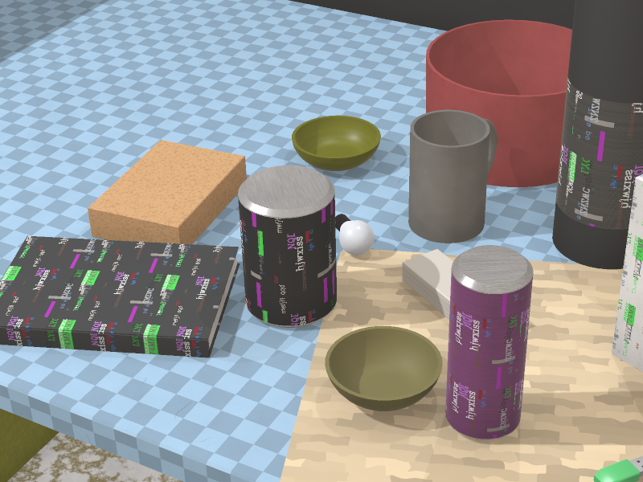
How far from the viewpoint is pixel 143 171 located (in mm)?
1115

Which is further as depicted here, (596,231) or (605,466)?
(596,231)

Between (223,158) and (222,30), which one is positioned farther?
(222,30)

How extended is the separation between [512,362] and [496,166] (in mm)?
349

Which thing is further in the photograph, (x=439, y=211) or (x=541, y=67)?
(x=541, y=67)

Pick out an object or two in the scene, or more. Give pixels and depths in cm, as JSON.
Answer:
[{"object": "mug", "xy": [449, 174], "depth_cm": 102.3}, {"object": "plug", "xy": [621, 471], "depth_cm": 81.3}]

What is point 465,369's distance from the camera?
32.28 inches

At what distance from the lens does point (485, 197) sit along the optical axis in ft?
3.48

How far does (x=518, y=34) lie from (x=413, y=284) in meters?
0.35

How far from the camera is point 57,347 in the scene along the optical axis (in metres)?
0.95

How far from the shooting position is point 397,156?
119.0 centimetres

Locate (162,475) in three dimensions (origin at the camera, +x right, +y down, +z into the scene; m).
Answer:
(-0.253, 0.375, 1.952)

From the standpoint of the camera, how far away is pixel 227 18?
1.48 meters

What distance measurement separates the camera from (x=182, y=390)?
0.91m

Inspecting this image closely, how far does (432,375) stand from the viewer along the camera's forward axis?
0.89 m

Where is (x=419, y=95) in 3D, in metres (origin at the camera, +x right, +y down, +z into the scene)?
(0.104, -0.154, 1.297)

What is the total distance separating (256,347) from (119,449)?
0.13 meters

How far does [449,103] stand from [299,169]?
0.23 m
